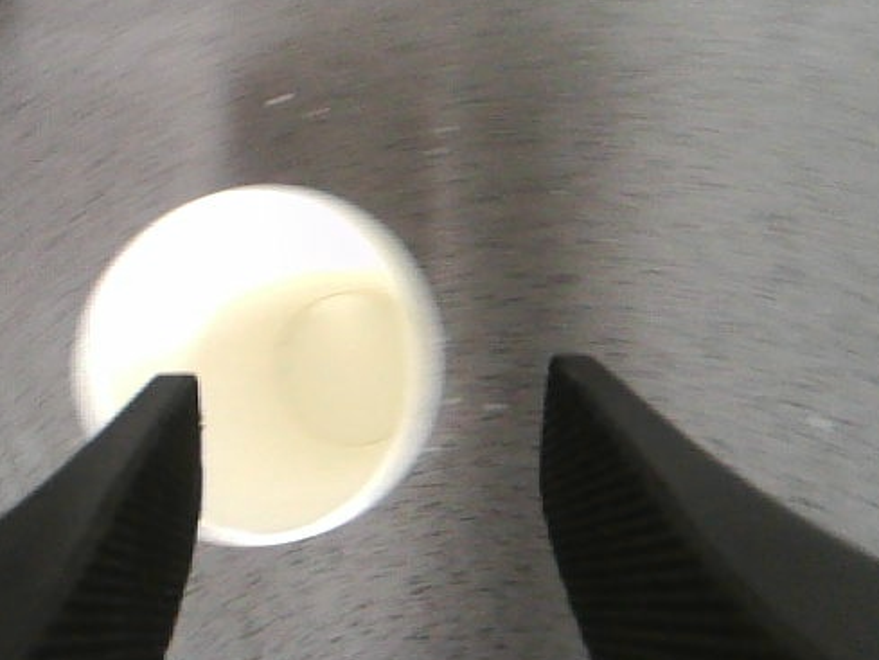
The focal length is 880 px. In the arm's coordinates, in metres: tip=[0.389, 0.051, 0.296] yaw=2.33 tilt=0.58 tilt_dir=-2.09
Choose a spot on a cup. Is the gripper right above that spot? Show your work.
Cup: at (274, 292)
Where the gripper would land: (465, 380)
Offset right in the picture: about -0.066 m
Offset up in the picture: about 0.031 m
Picture right, in the arm's axes = (cos(yaw), sin(yaw)) = (cos(2.33), sin(2.33)) = (-0.688, 0.725)
Picture up, in the arm's axes = (-sin(yaw), cos(yaw)) = (-0.725, -0.688)
Move = offset right * picture right + offset up * picture up = -0.066 * (-0.688, 0.725) + 0.031 * (-0.725, -0.688) = (0.023, -0.069) m
New position = tip + move = (0.389, 0.051) + (0.023, -0.069) = (0.412, -0.018) m
Length of the move = sqrt(0.023^2 + (-0.069)^2) = 0.073 m
Lined up (within 0.02 m)? 0.073 >= 0.02, so no
